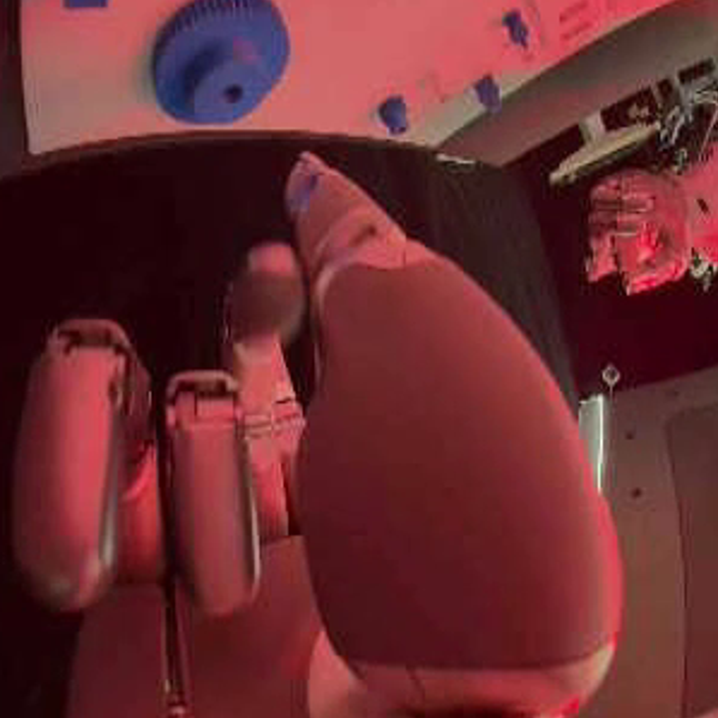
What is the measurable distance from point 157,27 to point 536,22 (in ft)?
0.797

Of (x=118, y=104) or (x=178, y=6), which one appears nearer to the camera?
(x=178, y=6)

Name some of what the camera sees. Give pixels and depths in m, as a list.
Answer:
- blue gear (219, 54): 0.092 m

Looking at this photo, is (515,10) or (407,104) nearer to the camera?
(515,10)

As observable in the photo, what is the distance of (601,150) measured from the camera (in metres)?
1.214

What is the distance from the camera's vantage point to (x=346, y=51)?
146mm

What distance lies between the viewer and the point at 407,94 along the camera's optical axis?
216 millimetres

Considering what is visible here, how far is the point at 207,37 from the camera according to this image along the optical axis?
0.086m

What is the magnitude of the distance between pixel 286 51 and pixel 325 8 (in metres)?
0.025

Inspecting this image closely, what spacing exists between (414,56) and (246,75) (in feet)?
0.414

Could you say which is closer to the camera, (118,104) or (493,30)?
(118,104)

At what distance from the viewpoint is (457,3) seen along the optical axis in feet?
0.445

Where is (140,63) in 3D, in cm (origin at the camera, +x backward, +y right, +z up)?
(-8.8, -8.4, 9.2)

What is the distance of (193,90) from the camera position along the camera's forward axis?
9.7 centimetres

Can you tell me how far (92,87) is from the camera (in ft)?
0.267

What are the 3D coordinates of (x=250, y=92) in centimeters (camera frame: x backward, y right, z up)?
(-11.4, -4.5, 9.1)

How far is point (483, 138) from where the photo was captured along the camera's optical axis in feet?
1.316

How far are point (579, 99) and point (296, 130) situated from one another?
1.522 ft
